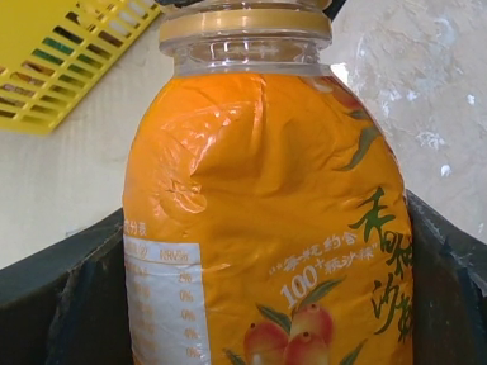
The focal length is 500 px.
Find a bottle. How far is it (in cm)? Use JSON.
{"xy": [269, 228], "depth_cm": 9.2}
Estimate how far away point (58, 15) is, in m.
0.460
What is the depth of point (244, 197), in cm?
9.2
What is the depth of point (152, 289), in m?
0.091
